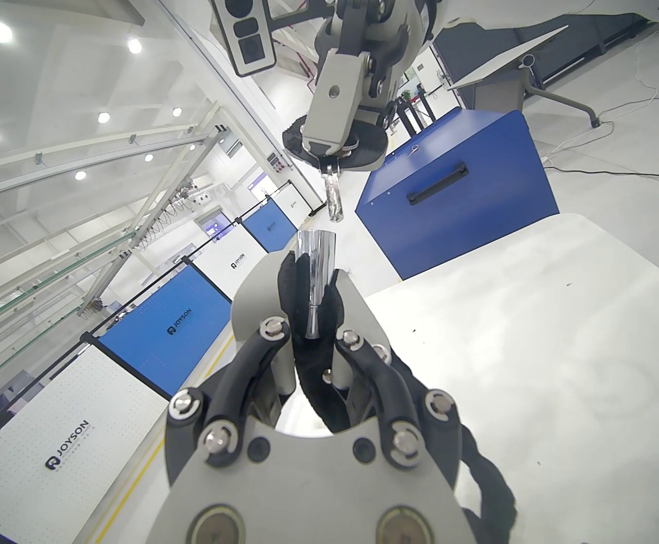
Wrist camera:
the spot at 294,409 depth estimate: 49 centimetres
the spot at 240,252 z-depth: 414 centimetres
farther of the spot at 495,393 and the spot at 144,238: the spot at 144,238
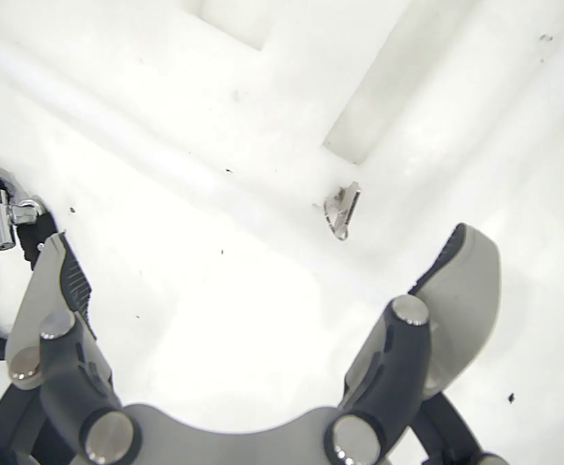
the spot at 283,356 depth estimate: 26 centimetres
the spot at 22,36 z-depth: 16 centimetres
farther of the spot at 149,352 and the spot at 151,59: the spot at 149,352
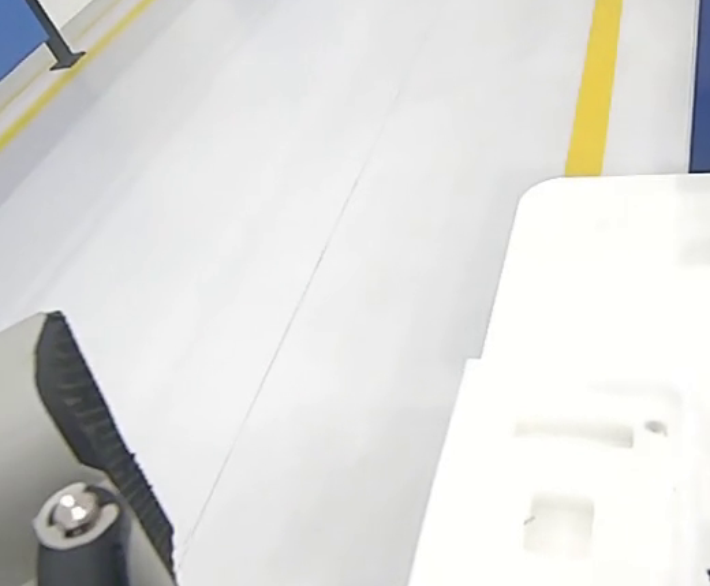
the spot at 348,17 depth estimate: 278 centimetres
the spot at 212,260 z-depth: 191 centimetres
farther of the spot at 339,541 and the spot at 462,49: the spot at 462,49
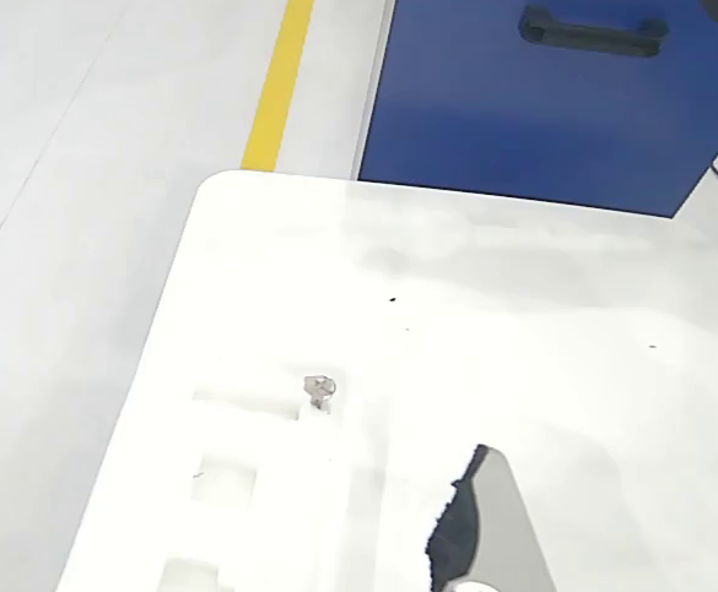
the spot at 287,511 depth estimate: 45 centimetres
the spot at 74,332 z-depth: 127 centimetres
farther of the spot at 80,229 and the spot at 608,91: the spot at 80,229
